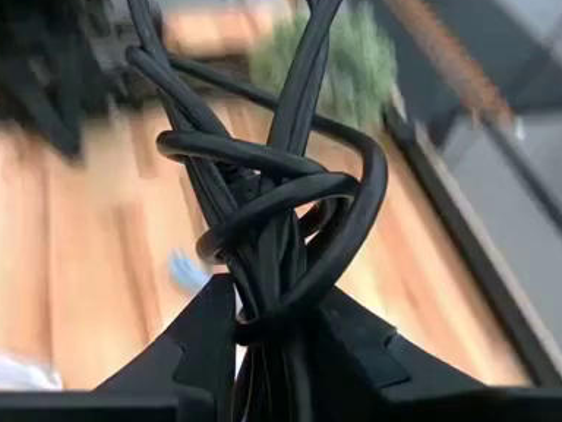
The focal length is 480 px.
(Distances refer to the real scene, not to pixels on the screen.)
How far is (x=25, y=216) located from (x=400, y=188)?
39.5cm

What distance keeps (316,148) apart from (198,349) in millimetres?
477

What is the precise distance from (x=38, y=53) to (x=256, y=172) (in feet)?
0.822

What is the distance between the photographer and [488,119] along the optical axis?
6.542 ft

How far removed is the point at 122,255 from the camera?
436mm

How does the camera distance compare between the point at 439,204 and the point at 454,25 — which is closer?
the point at 439,204

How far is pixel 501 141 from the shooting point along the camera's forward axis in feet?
6.316

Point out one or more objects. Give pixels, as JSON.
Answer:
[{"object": "bundled black cable", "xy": [270, 163]}]

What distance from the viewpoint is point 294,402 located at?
90 mm

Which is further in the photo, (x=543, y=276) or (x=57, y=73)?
(x=543, y=276)

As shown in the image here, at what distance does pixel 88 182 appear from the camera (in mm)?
480

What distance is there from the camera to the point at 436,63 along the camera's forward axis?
2175mm

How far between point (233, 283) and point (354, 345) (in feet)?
0.107

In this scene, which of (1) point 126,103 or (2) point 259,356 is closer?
(2) point 259,356

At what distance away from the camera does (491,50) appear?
2.301 m

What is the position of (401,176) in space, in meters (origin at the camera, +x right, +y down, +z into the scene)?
(0.132, -0.038, 0.550)

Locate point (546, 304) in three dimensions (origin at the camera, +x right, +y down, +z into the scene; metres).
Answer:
(0.783, 0.277, 1.514)

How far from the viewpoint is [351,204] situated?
10.4 cm
